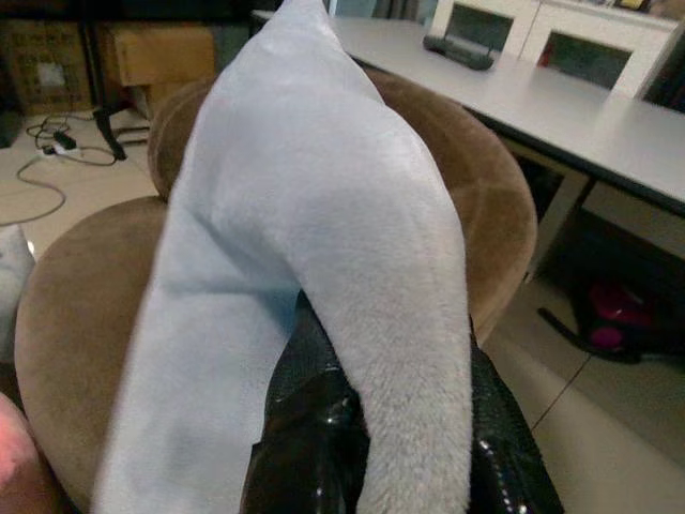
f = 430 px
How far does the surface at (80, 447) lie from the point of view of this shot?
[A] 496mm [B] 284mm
A
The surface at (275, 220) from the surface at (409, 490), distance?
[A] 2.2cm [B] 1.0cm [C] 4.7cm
C
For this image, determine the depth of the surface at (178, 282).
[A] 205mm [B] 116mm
B
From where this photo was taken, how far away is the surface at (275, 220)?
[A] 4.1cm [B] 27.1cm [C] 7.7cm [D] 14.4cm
C
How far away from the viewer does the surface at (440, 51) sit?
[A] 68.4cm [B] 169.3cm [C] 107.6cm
C
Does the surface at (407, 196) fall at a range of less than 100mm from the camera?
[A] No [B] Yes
B
